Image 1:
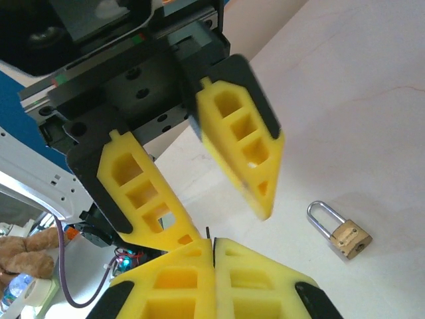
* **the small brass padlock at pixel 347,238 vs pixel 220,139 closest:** pixel 220,139
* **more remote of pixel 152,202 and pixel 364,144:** pixel 364,144
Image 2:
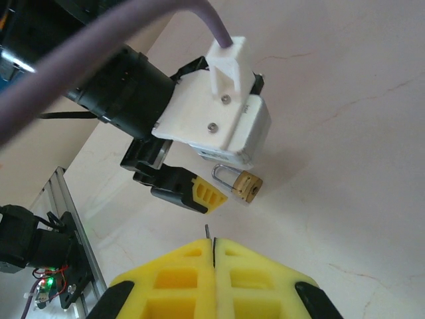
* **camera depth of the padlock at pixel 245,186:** 288 mm
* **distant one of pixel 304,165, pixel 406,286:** pixel 304,165
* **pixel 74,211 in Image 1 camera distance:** 397 mm
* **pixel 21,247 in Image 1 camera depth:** 721 mm
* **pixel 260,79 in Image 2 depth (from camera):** 158 mm
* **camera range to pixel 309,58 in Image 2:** 330 mm
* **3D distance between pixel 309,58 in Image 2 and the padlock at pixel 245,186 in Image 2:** 186 mm
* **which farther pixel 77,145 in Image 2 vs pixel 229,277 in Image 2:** pixel 77,145 in Image 2
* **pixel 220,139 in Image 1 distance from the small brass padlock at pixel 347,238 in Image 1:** 201 mm
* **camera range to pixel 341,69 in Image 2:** 294 mm
